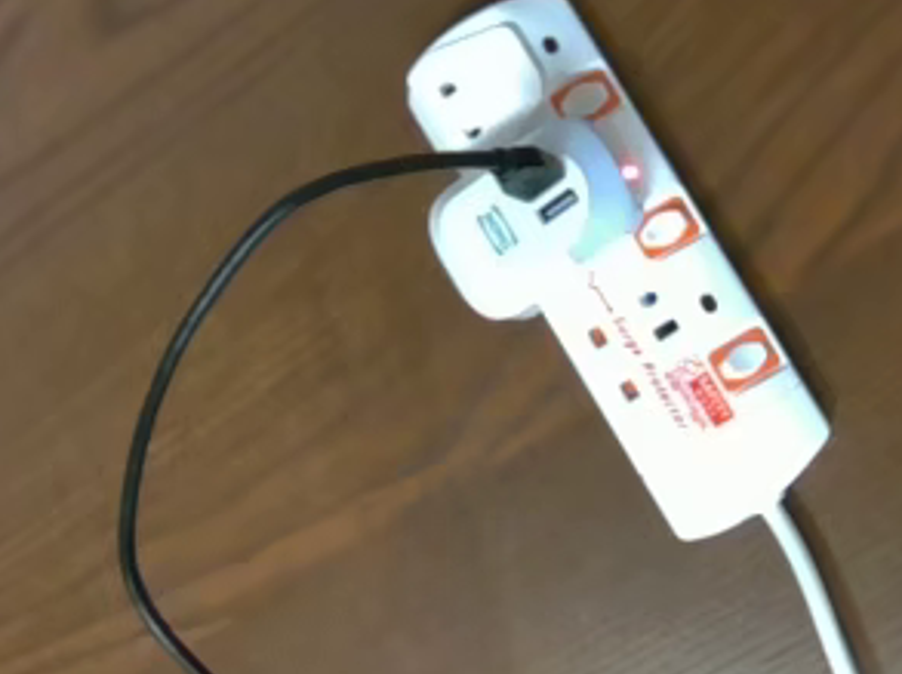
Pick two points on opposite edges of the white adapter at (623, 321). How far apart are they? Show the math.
Physical span ≈ 20.6 cm
Edges: (447, 34), (745, 519)
Span in the image = √((745 - 447)² + (519 - 34)²) = 569 px
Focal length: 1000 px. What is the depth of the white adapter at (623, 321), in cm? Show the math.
Distance = focal length · physical span / span in the image = 1000 · 20.6 / 569 = 36.2 cm
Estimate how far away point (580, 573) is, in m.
0.40
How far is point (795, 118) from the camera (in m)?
0.36
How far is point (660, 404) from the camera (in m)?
0.36
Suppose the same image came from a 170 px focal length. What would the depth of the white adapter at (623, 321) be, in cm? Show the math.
Distance = focal length · physical span / span in the image = 170 · 20.6 / 569 = 6.2 cm
